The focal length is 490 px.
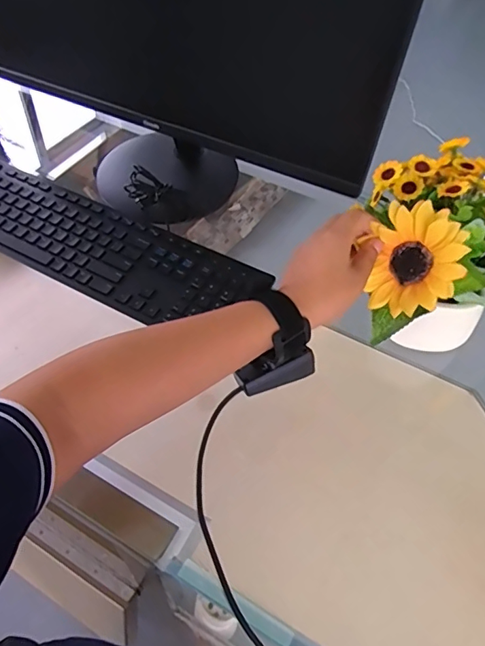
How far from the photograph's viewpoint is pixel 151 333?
36.9 centimetres

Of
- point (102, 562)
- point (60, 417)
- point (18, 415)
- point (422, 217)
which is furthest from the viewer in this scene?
point (102, 562)

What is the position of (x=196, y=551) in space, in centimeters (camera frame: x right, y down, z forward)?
(-4.1, 20.1, 42.0)

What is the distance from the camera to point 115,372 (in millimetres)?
342

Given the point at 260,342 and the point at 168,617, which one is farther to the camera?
the point at 168,617

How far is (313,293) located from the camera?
404 mm

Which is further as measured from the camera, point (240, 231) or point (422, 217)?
point (240, 231)

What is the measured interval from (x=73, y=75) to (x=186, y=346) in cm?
110.6

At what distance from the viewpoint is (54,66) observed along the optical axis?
114.4 centimetres

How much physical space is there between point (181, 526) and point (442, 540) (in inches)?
17.44

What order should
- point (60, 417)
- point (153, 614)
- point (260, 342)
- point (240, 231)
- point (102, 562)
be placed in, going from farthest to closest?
point (240, 231), point (153, 614), point (102, 562), point (260, 342), point (60, 417)

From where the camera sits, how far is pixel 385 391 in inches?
27.63

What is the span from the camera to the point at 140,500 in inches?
16.78

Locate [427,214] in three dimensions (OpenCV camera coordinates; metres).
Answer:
(0.157, -0.092, 0.439)

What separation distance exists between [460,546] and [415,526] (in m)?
0.07

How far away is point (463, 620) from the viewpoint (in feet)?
2.05

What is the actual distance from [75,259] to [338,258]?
0.33 metres

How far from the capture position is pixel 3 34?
3.162 ft

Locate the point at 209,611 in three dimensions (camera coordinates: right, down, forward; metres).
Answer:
(-0.082, 0.700, 1.165)

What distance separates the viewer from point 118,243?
23.67 inches

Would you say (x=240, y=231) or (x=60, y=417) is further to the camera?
(x=240, y=231)

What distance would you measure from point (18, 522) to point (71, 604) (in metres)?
0.46

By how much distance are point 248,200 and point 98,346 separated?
1.76 metres
